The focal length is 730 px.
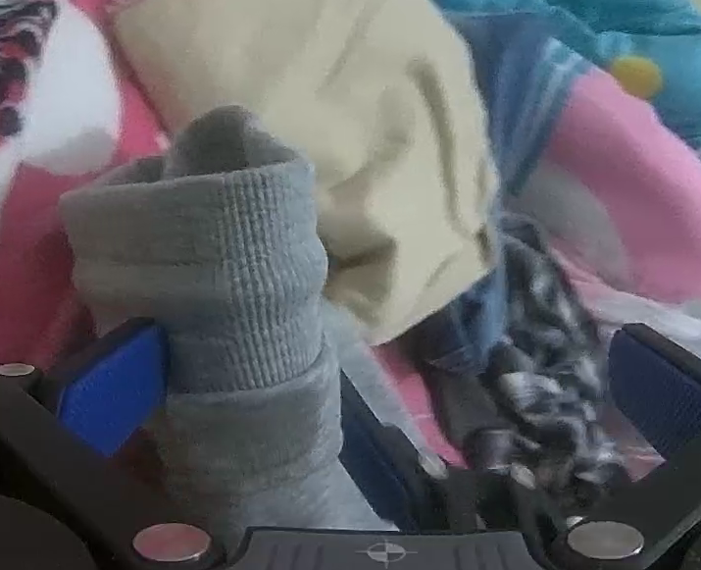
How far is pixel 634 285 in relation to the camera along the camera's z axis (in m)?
0.726

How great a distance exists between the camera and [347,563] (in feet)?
0.216

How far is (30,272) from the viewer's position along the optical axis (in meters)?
0.212

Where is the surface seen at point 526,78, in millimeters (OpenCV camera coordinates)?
(140, -161, 554)

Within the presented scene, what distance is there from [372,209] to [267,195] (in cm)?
21.1

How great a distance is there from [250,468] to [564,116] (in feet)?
2.044

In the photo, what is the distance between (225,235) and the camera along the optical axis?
13.5 cm

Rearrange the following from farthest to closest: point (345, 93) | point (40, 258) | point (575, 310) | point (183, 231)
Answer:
1. point (575, 310)
2. point (345, 93)
3. point (40, 258)
4. point (183, 231)

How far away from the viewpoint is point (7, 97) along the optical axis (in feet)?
0.696

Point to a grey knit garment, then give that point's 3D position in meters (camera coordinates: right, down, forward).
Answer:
(228,257), at (-0.023, -0.005, 0.136)

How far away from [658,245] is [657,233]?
13 mm

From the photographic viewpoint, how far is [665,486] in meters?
0.075

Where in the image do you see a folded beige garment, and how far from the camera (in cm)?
(328, 60), 36.2 cm

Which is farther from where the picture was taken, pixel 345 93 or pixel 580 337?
pixel 580 337

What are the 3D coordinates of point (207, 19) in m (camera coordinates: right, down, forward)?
(-0.066, -0.119, 0.314)

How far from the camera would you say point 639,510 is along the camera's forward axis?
0.233 feet

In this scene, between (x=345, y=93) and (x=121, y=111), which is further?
(x=345, y=93)

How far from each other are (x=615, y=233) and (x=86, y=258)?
0.656m

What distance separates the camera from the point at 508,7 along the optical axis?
0.748 m
